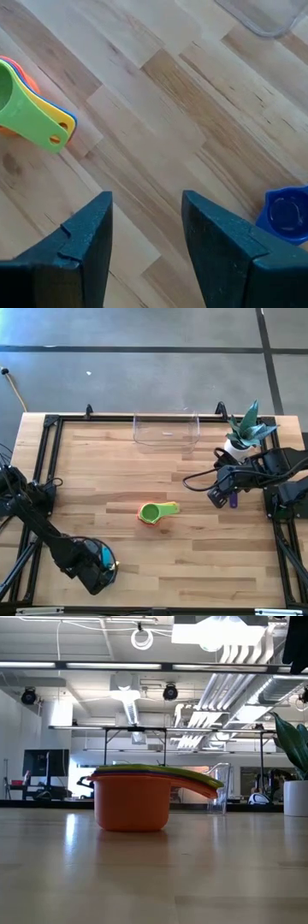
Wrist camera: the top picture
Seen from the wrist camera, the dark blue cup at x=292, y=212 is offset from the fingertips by 6.5 inches to the right.
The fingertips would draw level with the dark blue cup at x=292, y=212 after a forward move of 6.0 inches.
